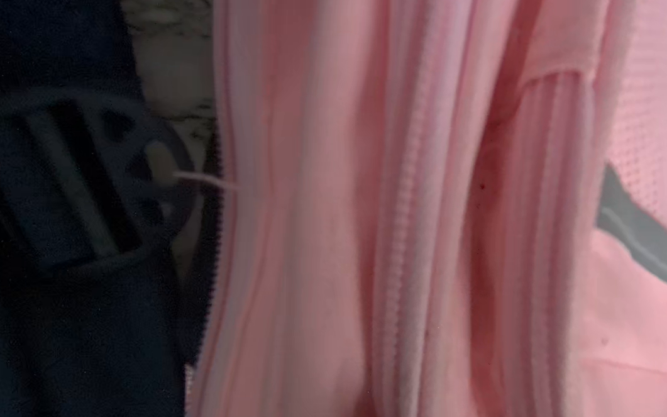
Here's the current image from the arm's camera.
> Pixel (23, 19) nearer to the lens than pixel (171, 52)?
Yes.
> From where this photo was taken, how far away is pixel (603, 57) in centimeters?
6.1 centimeters, roughly.
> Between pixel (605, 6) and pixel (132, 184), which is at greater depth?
Pixel (132, 184) is farther.
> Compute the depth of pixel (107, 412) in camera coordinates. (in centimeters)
It's 10.2 centimeters away.
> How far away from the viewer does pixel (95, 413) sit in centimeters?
Close to 10.1 centimeters.
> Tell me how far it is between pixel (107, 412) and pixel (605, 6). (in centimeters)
Just about 12.3 centimeters.
